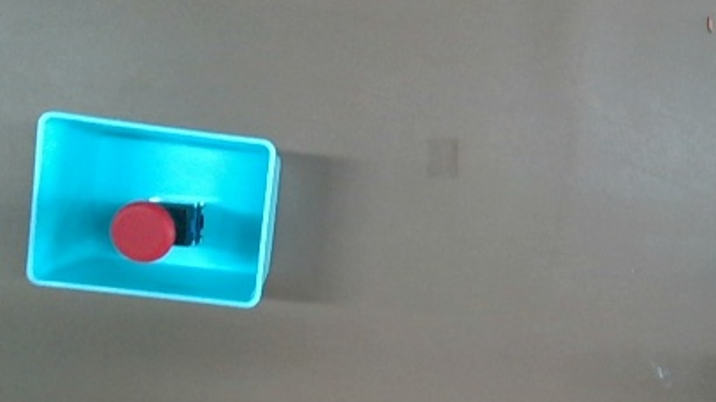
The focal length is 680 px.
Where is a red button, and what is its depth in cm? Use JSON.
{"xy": [143, 232], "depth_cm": 41.8}
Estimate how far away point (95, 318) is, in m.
0.50
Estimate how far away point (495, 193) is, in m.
0.52
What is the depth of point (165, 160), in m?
0.49
